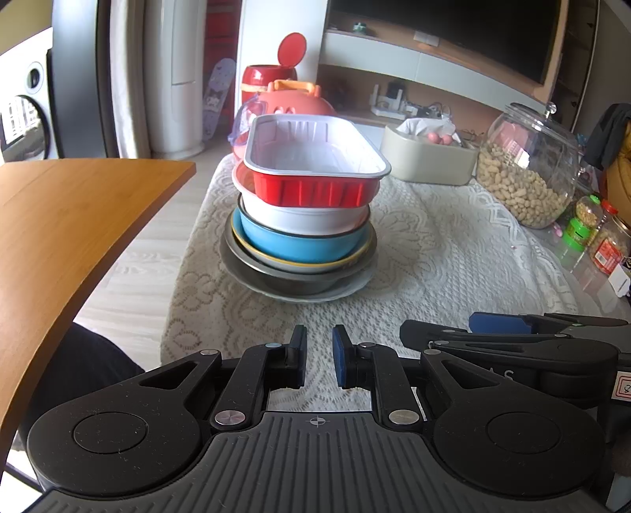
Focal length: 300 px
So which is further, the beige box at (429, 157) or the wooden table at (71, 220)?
beige box
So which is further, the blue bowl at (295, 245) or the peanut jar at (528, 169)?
peanut jar
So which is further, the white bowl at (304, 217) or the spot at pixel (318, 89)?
spot at pixel (318, 89)
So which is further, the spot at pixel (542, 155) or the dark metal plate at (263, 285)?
spot at pixel (542, 155)
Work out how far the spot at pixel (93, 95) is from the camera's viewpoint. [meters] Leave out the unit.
0.926
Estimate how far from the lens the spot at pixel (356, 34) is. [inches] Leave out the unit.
49.9
